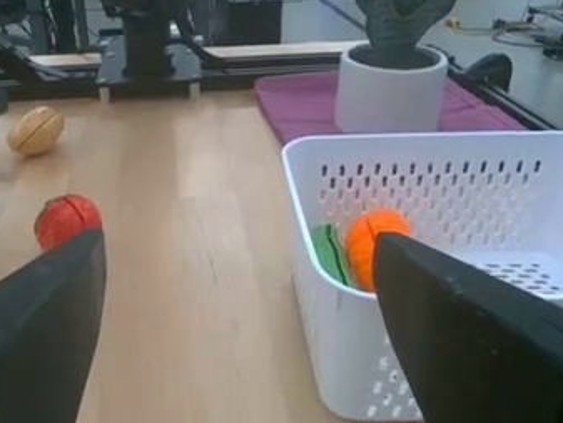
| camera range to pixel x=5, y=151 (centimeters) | 50.0 |
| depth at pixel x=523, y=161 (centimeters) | 37.1 |
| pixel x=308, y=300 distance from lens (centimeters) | 28.9 |
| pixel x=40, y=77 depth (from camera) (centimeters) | 60.9 |
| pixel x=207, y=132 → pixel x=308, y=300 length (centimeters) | 30.6 |
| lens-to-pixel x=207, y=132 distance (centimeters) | 55.3 |
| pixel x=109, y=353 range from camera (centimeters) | 29.9 |
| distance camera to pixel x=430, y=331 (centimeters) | 9.3 |
